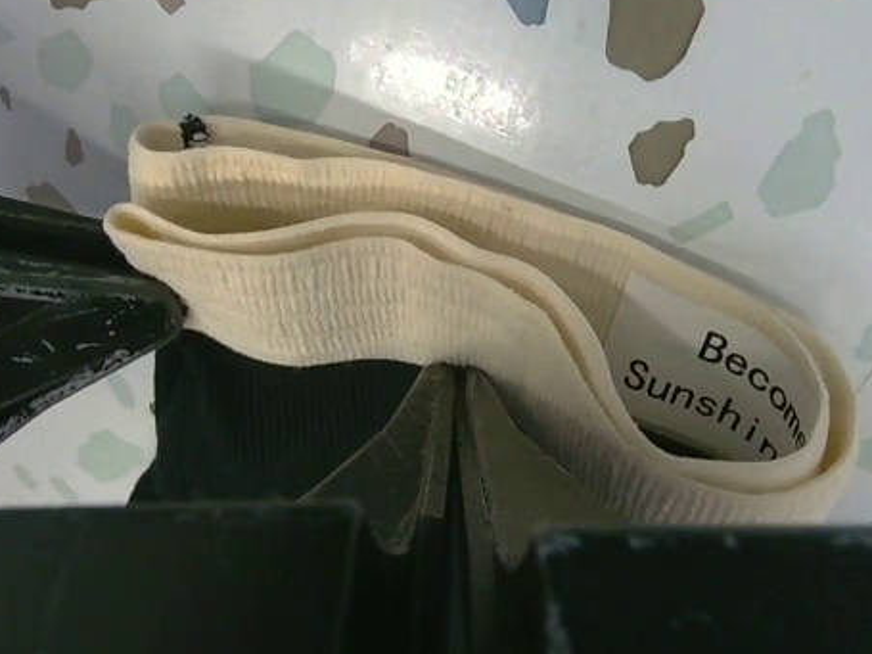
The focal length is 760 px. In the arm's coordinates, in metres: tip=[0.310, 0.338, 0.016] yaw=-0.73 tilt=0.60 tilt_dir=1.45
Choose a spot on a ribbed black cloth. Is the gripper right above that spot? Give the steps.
Ribbed black cloth: at (248, 430)
Going straight down, the gripper lands at: (463, 369)
Error right in the image ≈ -0.046 m
Error up in the image ≈ -0.018 m
Image right, in the arm's axes = (cos(yaw), sin(yaw)) = (cos(-0.73), sin(-0.73)) = (0.745, -0.667)
Image up, in the arm's axes = (-sin(yaw), cos(yaw)) = (0.667, 0.745)
Move = error right × image right + error up × image up = -0.046 × (0.745, -0.667) + (-0.018) × (0.667, 0.745) = (-0.046, 0.017) m
Goal = tip + move = (0.310, 0.338) + (-0.046, 0.017) = (0.264, 0.355) m
Distance to move = √((-0.046)² + 0.017²) = 0.049 m
Lined up (within 0.02 m)? 0.049 ≥ 0.02, so no
